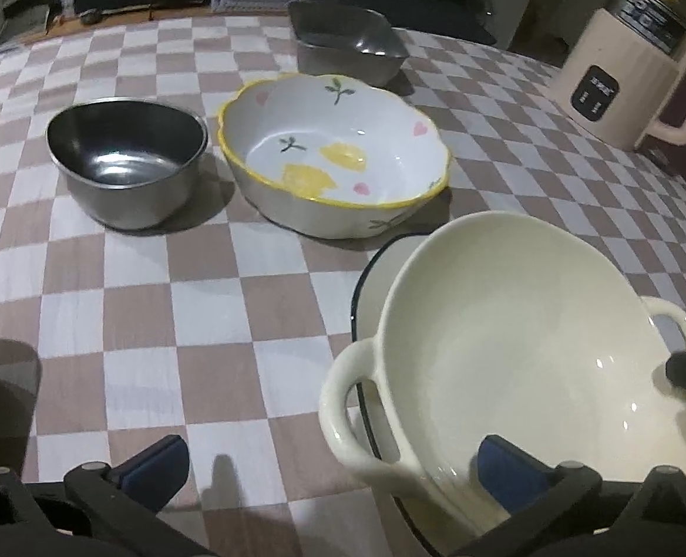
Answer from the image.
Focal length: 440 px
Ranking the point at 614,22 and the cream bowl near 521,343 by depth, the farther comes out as the point at 614,22.
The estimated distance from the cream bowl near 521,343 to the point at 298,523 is 13.9 cm.
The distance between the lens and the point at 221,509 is 15.1 cm.
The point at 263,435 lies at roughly 17.4 cm from the camera.
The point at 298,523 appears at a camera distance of 15.4 cm.
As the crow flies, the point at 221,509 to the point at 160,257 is 13.0 cm.
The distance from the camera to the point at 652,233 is 35.1 cm.
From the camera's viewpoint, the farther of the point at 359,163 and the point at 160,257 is the point at 359,163.
